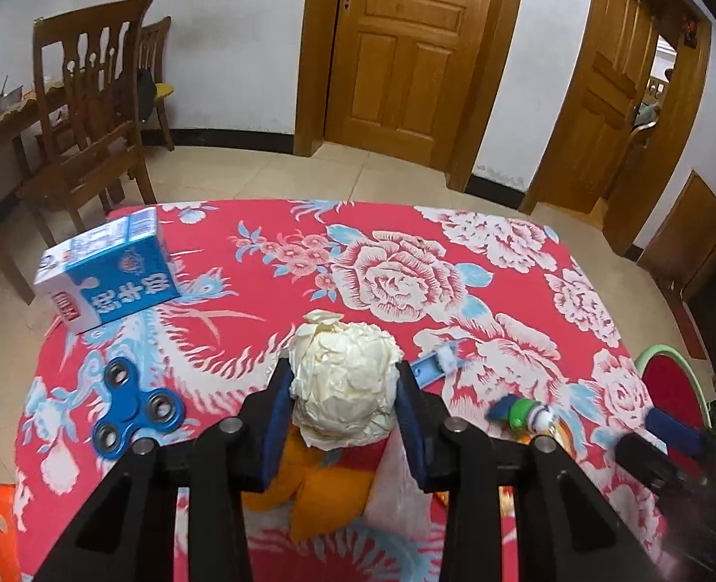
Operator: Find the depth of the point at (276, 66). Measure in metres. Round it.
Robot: 1.22 metres
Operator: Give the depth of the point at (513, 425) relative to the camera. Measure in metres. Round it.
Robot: 0.16 metres
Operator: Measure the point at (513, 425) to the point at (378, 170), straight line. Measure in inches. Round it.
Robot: 64 inches
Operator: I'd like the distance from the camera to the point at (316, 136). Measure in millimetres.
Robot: 1636 millimetres
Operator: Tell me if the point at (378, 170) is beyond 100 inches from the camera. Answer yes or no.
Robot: No
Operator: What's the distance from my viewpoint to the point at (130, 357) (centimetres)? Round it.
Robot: 17 centimetres
